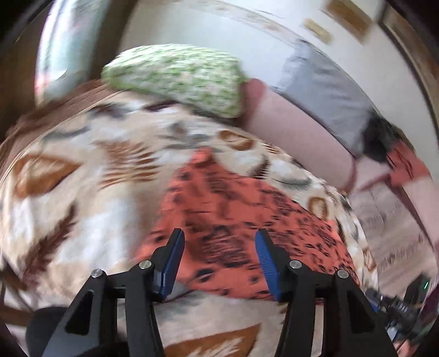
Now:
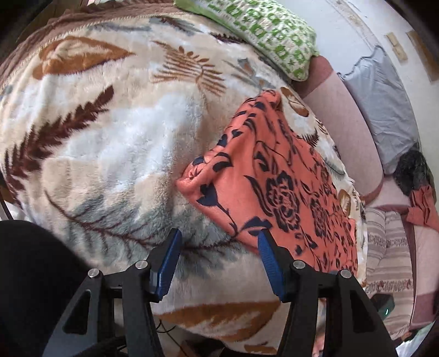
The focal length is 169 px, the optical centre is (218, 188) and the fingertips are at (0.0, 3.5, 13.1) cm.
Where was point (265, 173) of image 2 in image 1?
[197, 234]
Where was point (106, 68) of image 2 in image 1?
[65, 185]
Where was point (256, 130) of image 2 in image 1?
[182, 202]
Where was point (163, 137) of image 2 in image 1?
[115, 235]
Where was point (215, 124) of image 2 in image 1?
[153, 207]
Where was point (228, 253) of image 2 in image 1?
[188, 302]
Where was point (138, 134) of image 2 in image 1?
[99, 237]
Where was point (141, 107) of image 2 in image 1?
[96, 216]
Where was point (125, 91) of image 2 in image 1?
[83, 204]
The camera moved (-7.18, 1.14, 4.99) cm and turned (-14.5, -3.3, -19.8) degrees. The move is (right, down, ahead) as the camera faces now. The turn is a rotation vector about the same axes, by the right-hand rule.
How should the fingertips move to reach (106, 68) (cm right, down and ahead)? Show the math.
Match in image 1: (65, 185)
Lens distortion: too large to triangulate
Depth ≈ 12.3 cm
Right of the camera ≈ -13.0 cm
Down from the camera ≈ -13.8 cm
Offset = (right, down, depth) − fingertips = (-13.0, -13.8, 12.3) − (0.0, 3.5, 13.1) = (-13.0, -17.3, -0.8) cm
Would closing now pinch that exact spot? no
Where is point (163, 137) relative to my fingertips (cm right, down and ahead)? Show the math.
Match in image 1: (115, 235)
Lens distortion: too large to triangulate
Depth ≈ 12.7 cm
Right of the camera ≈ -4.4 cm
Down from the camera ≈ -4.1 cm
Offset = (right, down, depth) − fingertips = (-4.4, -4.1, 12.7) − (0.0, 3.5, 13.1) = (-4.4, -7.6, -0.4) cm
Would closing now pinch that exact spot? no
